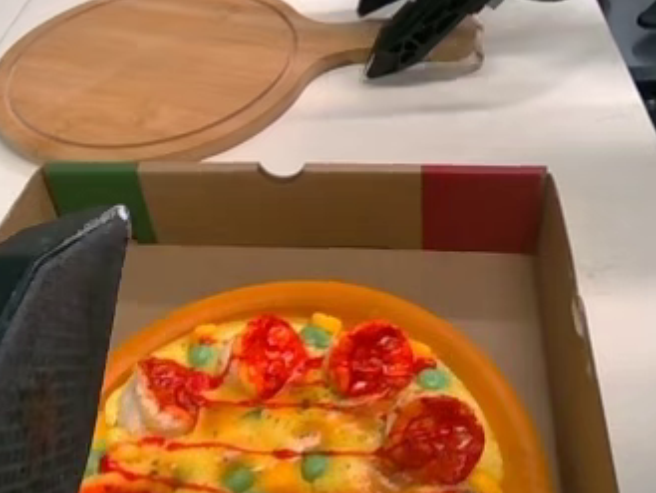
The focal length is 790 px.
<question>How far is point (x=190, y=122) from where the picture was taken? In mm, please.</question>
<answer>Roughly 425 mm from the viewpoint.</answer>
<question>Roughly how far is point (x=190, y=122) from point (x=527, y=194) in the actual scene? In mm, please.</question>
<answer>approx 193 mm</answer>
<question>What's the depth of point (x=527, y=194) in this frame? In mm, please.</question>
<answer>Somewhere near 321 mm.</answer>
